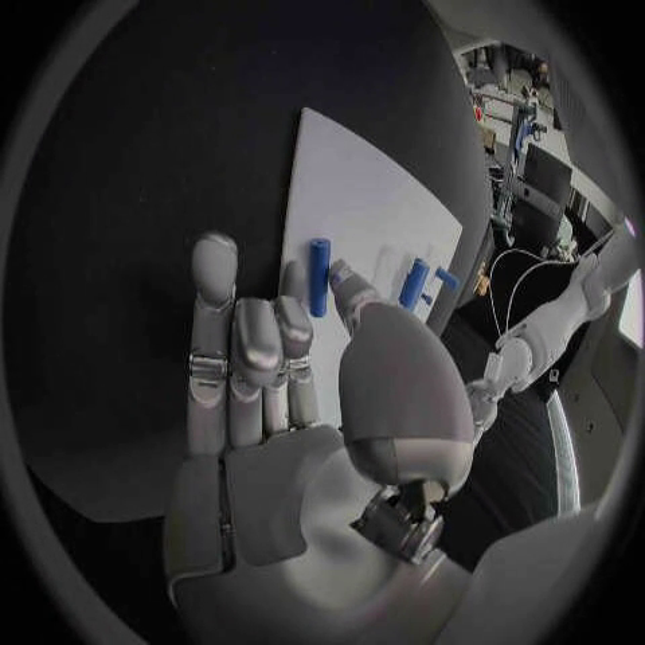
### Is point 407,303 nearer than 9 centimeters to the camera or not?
no

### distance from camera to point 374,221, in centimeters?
15.3

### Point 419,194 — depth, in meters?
0.169

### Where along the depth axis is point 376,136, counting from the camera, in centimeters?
11.3

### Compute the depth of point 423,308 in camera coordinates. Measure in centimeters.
32.3

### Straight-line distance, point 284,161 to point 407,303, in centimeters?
18.0

